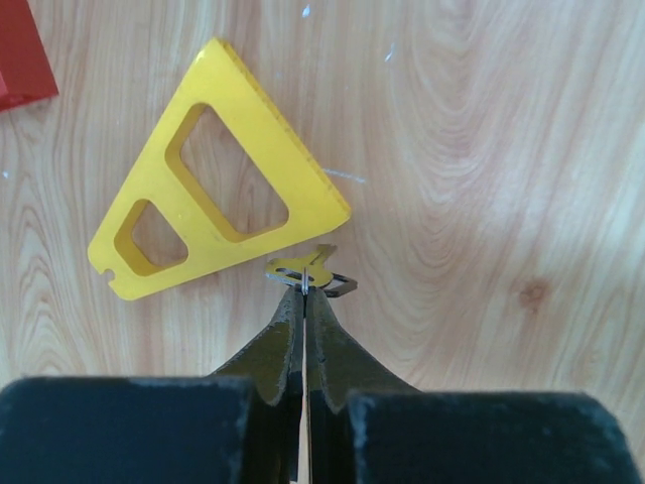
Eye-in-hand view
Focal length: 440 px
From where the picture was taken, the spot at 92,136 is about 21.8 cm away.
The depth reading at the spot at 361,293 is 21.8 cm.
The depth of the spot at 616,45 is 17.1 cm.
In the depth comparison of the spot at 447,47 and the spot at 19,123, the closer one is the spot at 447,47.
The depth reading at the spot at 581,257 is 19.6 cm.
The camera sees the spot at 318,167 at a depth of 20.0 cm.
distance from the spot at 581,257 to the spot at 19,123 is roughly 28.4 cm
